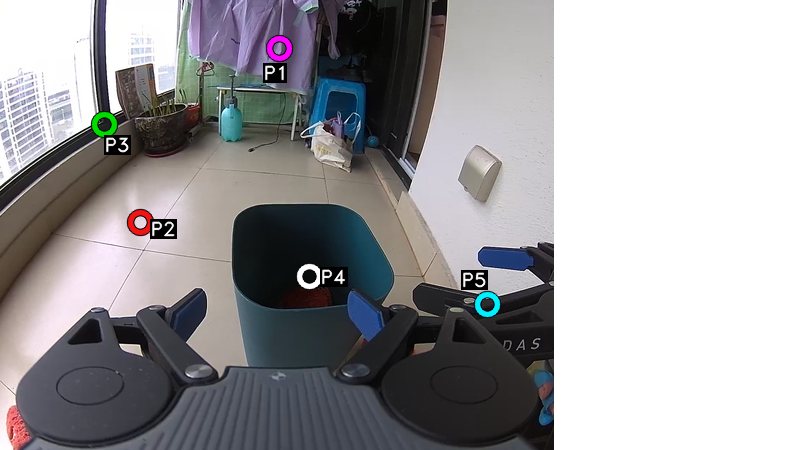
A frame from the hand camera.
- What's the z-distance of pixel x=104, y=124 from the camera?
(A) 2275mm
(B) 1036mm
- B
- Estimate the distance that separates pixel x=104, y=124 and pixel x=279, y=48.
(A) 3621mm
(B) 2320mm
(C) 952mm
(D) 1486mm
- C
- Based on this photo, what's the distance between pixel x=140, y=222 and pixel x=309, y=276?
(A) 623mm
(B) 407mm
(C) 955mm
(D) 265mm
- A
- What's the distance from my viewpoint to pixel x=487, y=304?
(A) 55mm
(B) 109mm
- B
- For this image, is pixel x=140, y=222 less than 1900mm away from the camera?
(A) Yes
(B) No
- A
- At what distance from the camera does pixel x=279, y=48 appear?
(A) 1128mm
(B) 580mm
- A
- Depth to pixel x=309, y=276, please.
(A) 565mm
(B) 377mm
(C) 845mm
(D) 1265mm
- A
